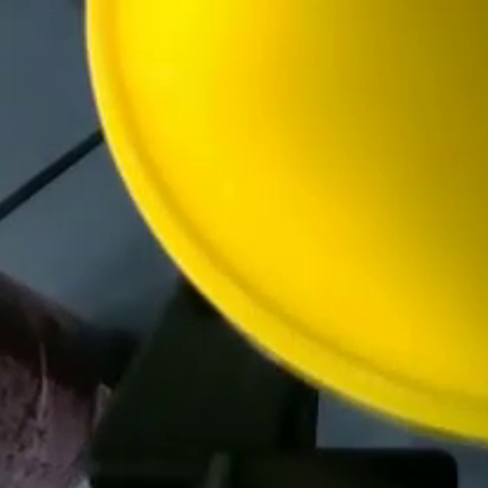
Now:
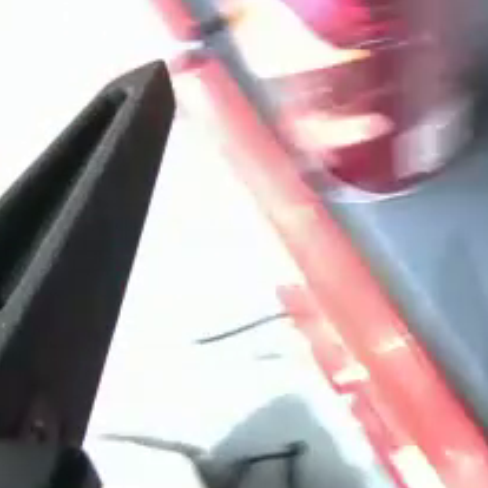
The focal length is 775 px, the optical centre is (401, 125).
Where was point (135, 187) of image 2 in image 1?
on the gripper
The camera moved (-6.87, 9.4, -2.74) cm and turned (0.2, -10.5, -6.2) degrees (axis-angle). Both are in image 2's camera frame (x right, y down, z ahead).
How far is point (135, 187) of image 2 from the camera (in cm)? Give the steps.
In image 1: it moves with the camera, so can't triangulate
Depth: about 10.9 cm
